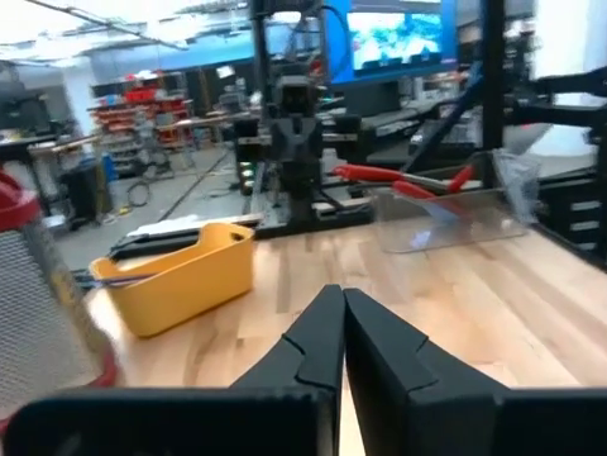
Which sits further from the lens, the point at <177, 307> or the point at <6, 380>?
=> The point at <177, 307>
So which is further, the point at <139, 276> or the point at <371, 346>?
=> The point at <139, 276>
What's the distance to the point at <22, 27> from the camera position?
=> 392.4 cm
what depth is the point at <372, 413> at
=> 7.6 cm
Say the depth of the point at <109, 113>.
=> 406.2 cm
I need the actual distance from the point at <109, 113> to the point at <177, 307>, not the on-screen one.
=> 421.9 cm
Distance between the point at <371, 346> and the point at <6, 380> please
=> 36.6 cm
